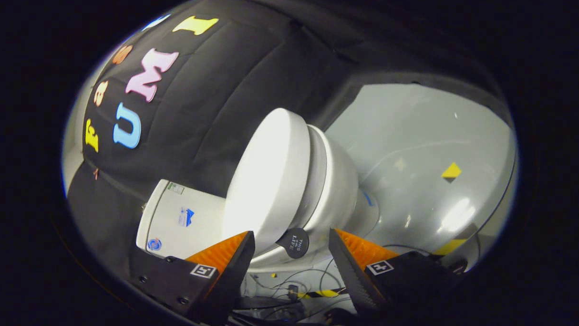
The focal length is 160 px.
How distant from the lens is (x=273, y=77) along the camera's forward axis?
2.253 feet

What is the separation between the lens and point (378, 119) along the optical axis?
1.991 feet

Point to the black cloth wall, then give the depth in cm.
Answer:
(211,95), 66.2 cm

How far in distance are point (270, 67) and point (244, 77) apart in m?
0.14

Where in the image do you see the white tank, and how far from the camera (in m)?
[183, 219], 0.397 m

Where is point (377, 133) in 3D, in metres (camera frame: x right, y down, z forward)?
(0.377, -0.148, 0.592)

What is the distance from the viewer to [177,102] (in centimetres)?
62.2

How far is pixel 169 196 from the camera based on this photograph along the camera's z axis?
1.407 feet

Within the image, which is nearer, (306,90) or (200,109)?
(200,109)

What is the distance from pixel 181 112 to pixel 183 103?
0.196ft

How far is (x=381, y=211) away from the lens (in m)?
0.44

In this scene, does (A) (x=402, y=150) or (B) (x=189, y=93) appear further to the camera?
(B) (x=189, y=93)

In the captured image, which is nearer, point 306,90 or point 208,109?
point 208,109

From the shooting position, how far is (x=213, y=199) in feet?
1.80

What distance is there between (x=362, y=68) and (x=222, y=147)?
0.99 metres

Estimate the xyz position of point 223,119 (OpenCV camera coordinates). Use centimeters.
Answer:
(-35.4, -26.9, 75.9)

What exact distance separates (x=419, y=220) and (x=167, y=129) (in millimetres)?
1234

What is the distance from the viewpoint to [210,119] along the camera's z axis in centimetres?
73.6

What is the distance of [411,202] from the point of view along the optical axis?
0.36m

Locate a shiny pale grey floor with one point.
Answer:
(426, 147)
